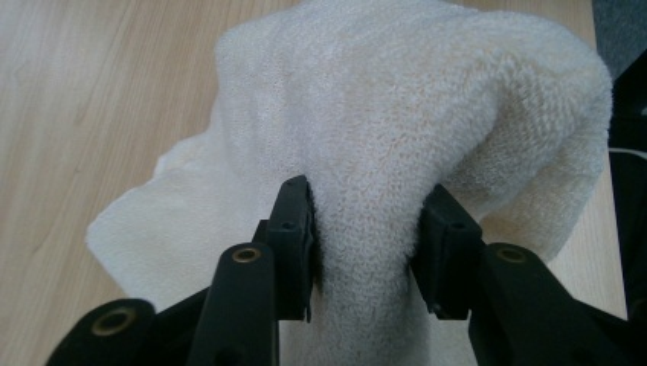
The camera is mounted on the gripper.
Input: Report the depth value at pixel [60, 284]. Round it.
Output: approx. 21 centimeters
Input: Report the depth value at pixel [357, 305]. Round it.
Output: approx. 9 centimeters
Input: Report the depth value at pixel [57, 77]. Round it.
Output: approx. 25 centimeters
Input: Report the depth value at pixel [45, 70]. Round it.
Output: approx. 25 centimeters
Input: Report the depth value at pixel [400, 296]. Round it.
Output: approx. 9 centimeters
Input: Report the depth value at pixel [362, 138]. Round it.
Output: approx. 9 centimeters
